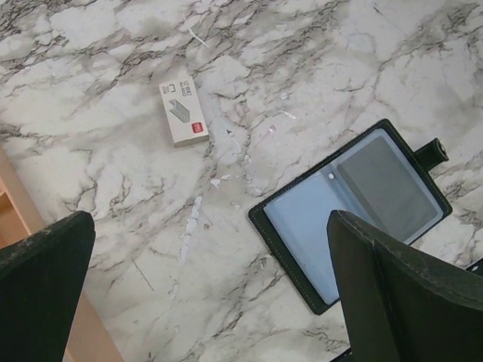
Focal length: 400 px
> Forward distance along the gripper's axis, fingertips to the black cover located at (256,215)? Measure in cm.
10.6
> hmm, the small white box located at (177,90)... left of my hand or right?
left
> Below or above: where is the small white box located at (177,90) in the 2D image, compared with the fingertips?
above
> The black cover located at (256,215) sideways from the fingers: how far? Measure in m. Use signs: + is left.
-0.029
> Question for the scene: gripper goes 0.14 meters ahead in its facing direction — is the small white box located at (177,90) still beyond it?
yes
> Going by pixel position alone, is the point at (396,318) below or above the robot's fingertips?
below
